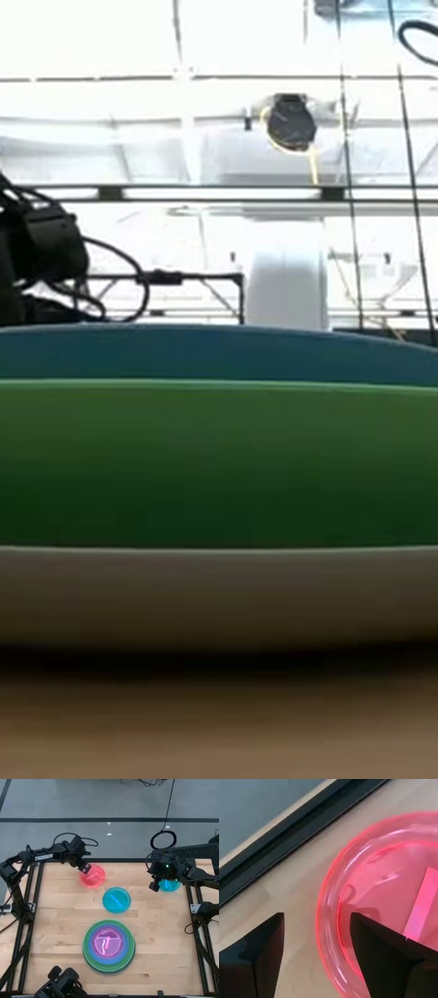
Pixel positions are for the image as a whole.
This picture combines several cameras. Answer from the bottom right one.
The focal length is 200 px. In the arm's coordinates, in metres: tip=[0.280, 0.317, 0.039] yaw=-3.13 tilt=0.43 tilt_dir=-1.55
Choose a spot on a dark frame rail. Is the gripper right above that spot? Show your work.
Dark frame rail: pixel (224, 882)
Going straight down, the gripper lands at: (312, 919)
Offset right in the image ≈ -0.064 m
Offset up in the image ≈ 0.027 m
Image right, in the arm's axes = (cos(yaw), sin(yaw)) = (cos(-3.13), sin(-3.13)) = (-1.000, -0.012)
Image up, in the arm's axes = (-sin(yaw), cos(yaw)) = (0.012, -1.000)
Move = offset right * image right + offset up * image up = -0.064 * (-1.000, -0.012) + 0.027 * (0.012, -1.000) = (0.064, -0.026) m
Target = tip + move = (0.280, 0.317) + (0.064, -0.026) = (0.344, 0.291) m
Length of the move = sqrt(0.064^2 + (-0.026)^2) = 0.069 m
Lined up (within 0.02 m)? 0.069 >= 0.02, so no
